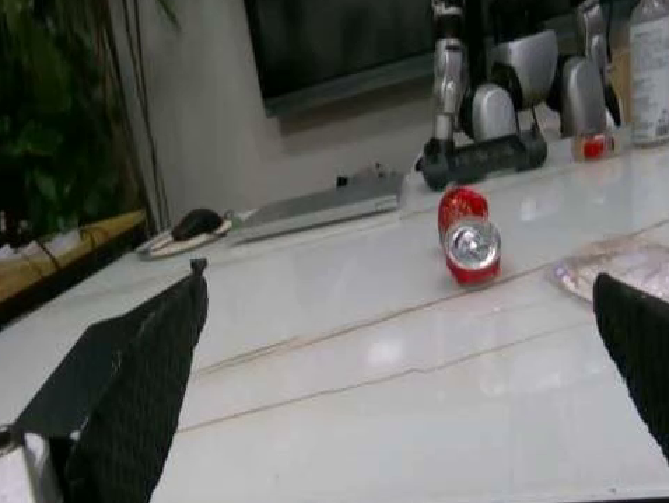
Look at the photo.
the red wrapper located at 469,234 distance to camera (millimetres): 433
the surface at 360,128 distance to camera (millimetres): 2593
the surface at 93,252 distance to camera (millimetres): 1557
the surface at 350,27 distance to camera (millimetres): 2383
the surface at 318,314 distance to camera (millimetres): 459
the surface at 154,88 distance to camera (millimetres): 2826
